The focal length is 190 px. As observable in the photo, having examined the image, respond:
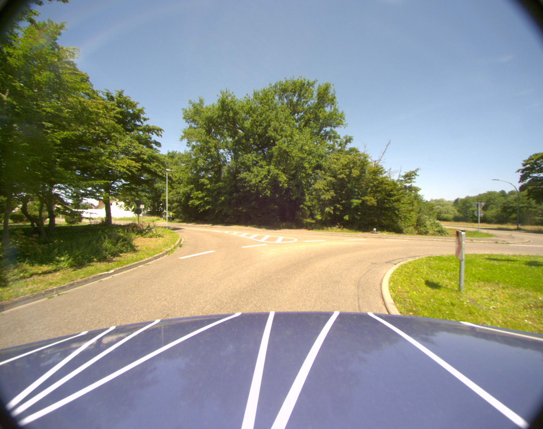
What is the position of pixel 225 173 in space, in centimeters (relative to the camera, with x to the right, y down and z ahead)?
(-668, -607, 2700)

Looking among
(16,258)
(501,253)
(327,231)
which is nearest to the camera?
(16,258)

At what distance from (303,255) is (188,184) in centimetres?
2444

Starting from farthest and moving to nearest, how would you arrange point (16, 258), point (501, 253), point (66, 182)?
point (501, 253), point (66, 182), point (16, 258)

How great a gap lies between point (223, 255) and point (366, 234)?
42.9 feet

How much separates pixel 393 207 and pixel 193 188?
25.7m

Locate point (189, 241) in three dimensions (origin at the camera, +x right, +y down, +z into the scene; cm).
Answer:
(-522, 157, 1194)

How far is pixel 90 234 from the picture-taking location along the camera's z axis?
1132cm

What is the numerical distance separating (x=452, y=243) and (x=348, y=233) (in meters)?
6.72

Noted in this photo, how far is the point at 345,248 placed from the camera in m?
9.74

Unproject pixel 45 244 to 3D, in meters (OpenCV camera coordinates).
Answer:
(-10.11, 1.22, 8.50)

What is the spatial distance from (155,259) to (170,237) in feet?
20.6

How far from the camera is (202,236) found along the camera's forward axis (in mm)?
14559

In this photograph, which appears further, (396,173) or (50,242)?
(396,173)

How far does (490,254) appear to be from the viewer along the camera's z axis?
28.3 ft

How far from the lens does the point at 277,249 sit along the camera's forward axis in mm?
9325

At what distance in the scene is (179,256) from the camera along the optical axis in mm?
7974

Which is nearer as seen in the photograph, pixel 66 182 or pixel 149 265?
pixel 149 265

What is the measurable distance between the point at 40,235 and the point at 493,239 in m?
30.1

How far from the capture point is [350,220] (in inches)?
751

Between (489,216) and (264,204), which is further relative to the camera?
(489,216)

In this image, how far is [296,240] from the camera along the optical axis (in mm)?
12623

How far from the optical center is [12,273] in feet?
13.9
